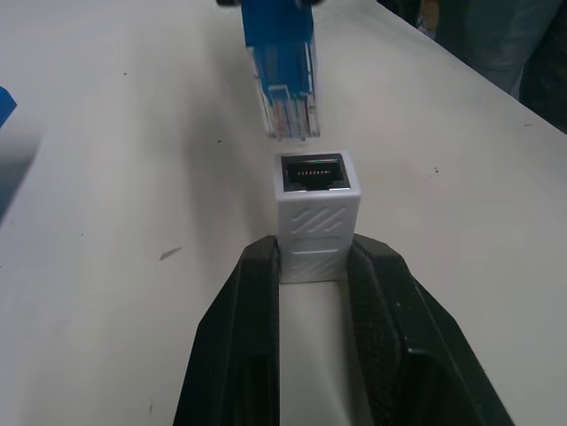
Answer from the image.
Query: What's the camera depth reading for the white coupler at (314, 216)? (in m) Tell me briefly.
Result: It's about 0.087 m away.
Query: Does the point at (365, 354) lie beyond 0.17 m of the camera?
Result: No
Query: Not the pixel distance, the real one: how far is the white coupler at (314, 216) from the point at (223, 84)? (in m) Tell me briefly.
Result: Estimated: 0.138 m.
